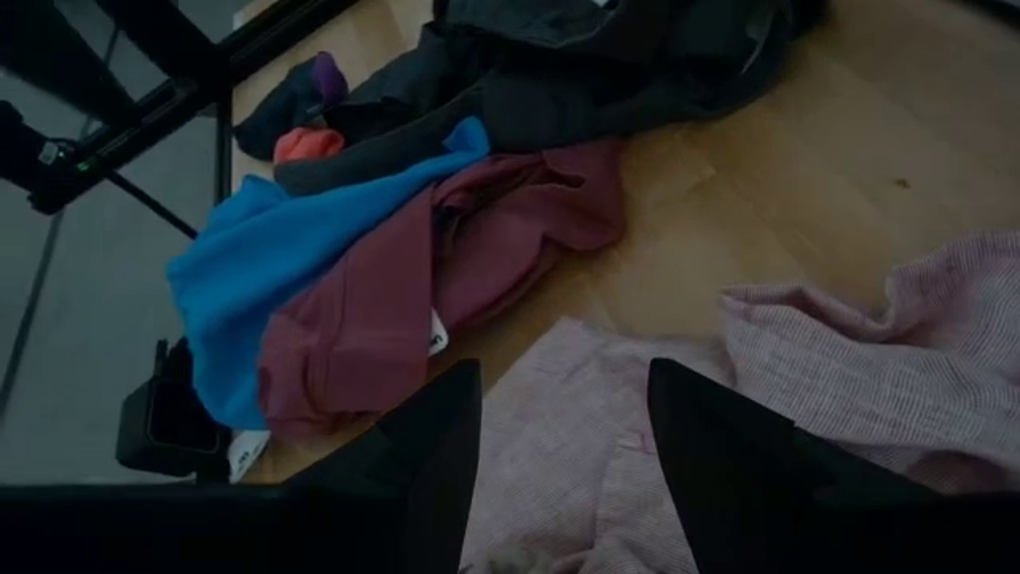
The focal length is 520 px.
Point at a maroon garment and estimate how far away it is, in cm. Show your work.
Location: (526, 208)
Endpoints: (263, 407), (618, 142)
Span in pixels = √((618 − 263)² + (407 − 142)²) = 443 px
Actual span ≈ 23.4 cm
Distance from the camera = focal length × actual span ÷ span in pixels = 520 × 23.4 ÷ 443 = 27.5 cm
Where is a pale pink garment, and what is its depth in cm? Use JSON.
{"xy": [894, 381], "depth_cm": 14.4}
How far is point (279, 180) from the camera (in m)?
0.342
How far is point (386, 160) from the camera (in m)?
0.305
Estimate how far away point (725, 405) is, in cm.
8.1
